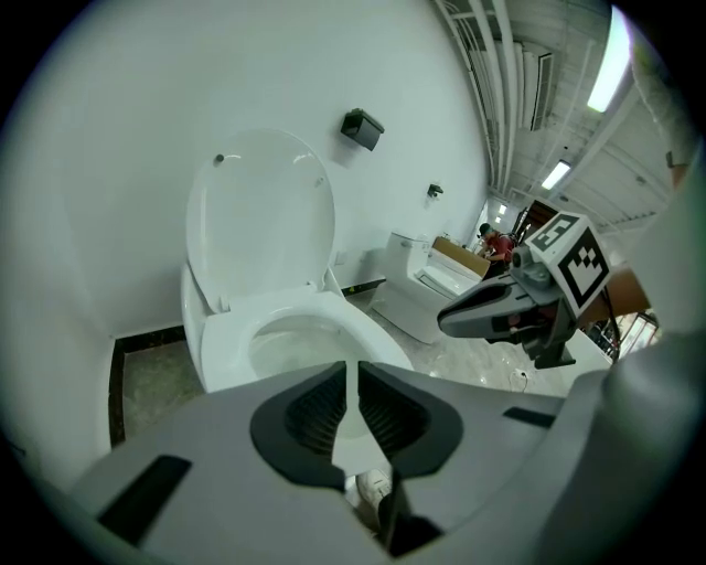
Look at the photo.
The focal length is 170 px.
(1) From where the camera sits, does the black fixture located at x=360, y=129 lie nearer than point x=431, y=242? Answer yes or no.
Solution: yes
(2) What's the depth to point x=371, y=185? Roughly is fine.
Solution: approximately 91 cm
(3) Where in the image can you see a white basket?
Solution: not visible
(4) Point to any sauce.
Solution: can't see any sauce
